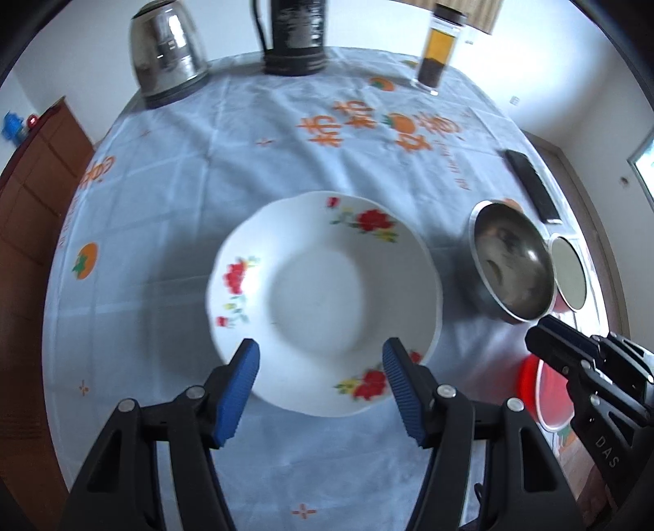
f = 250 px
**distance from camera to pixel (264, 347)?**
Looks like 18.5 cm.

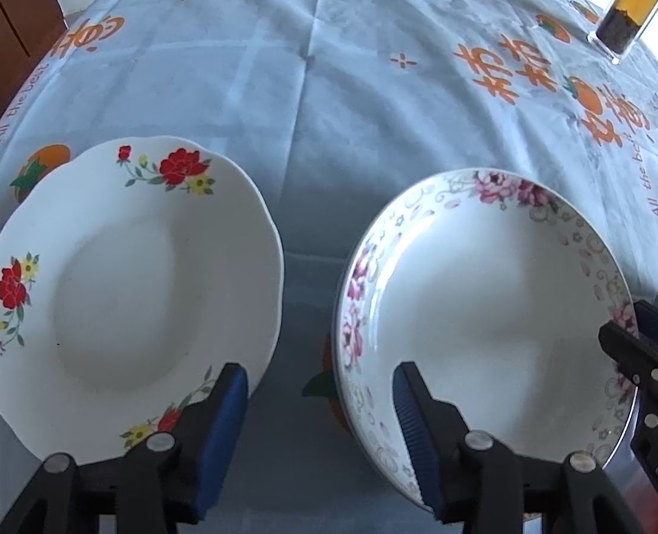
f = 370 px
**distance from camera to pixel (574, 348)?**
Looks like 17.5 cm.

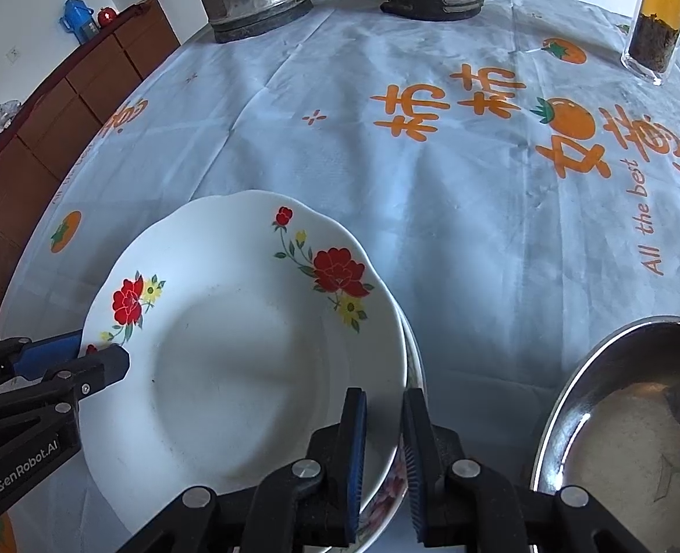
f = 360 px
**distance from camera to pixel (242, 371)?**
Looks like 16.5 cm.

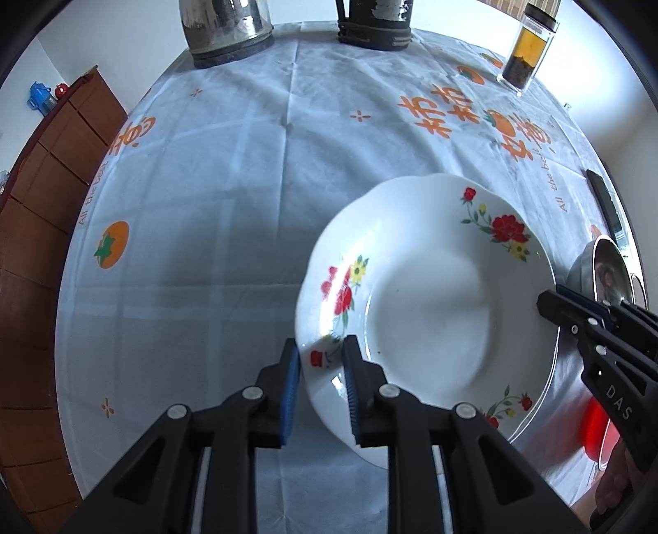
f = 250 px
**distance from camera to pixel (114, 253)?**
Looks like 18.9 cm.

